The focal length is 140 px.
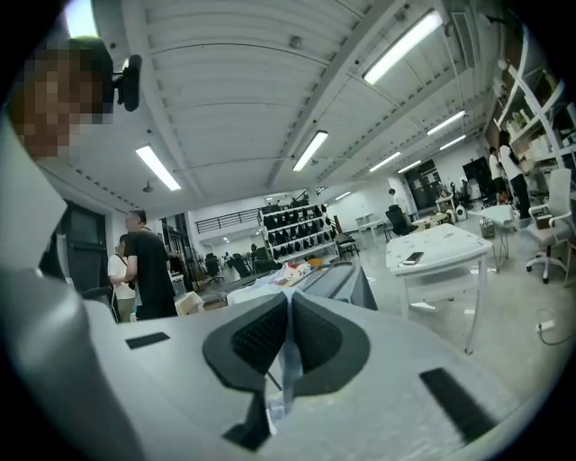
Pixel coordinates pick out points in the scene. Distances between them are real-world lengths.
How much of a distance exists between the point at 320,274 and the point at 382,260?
2950 mm

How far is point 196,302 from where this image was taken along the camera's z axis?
1.65 m

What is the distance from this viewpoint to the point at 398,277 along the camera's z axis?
2.054 ft

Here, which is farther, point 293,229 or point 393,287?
point 293,229

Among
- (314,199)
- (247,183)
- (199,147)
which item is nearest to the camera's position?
(199,147)

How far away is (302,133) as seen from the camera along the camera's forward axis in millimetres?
2071

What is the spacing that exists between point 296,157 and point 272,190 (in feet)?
4.94

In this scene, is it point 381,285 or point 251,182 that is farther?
point 251,182

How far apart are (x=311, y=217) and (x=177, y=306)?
3686 millimetres

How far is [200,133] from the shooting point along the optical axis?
1.55m

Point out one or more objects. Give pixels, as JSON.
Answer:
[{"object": "cloth", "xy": [287, 360]}]

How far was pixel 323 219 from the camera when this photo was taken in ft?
13.32

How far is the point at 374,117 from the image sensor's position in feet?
6.89

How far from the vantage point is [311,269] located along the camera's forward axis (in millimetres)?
784

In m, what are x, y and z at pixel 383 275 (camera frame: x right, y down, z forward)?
(1.707, 0.885, 2.093)

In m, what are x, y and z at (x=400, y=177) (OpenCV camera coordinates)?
(4.333, -1.892, 4.240)

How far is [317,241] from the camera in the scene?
12.714 ft

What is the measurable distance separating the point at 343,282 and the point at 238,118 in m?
2.28
